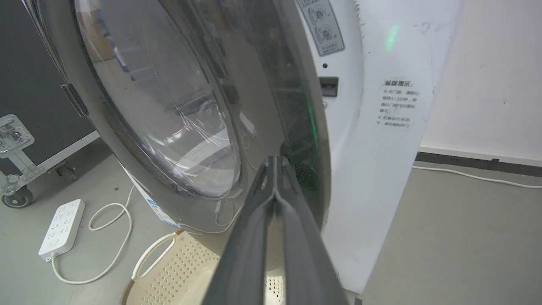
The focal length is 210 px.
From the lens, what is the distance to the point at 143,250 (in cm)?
63.4

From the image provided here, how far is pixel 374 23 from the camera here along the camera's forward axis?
16.4 cm

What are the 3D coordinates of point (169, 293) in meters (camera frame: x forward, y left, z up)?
(0.489, 0.239, -0.344)

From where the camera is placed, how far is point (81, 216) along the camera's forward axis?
2.585ft

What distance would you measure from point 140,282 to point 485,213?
0.92 meters

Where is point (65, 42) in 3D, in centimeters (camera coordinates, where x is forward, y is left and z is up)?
(28.9, 30.0, 16.0)

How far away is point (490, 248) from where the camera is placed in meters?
0.50

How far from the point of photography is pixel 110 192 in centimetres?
88.4

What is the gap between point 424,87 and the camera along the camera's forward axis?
0.17 metres

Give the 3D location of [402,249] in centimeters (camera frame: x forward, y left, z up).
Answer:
(53.8, -35.6, -26.2)

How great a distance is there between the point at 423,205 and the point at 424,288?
0.843 ft

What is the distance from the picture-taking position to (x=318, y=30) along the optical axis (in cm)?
19.9

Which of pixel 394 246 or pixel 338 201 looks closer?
pixel 338 201

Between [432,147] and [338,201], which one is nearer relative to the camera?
[338,201]

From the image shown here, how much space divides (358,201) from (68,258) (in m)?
0.90

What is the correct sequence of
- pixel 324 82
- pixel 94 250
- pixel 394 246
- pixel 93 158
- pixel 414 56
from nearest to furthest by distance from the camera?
1. pixel 414 56
2. pixel 324 82
3. pixel 394 246
4. pixel 94 250
5. pixel 93 158

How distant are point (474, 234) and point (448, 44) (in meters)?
0.65

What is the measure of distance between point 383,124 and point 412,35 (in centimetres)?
8.1

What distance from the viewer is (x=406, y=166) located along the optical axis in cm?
22.4

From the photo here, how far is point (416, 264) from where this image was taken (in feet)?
1.65

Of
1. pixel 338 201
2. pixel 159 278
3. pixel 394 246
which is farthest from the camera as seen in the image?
pixel 394 246

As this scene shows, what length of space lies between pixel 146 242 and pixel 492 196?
1107mm

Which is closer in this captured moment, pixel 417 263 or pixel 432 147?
pixel 417 263
